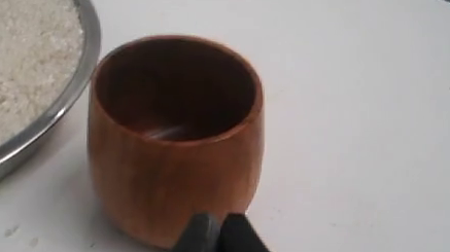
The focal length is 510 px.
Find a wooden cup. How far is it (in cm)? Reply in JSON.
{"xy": [176, 103], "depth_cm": 23.8}
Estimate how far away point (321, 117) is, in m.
0.304
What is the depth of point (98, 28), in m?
0.283
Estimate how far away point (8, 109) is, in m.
0.249
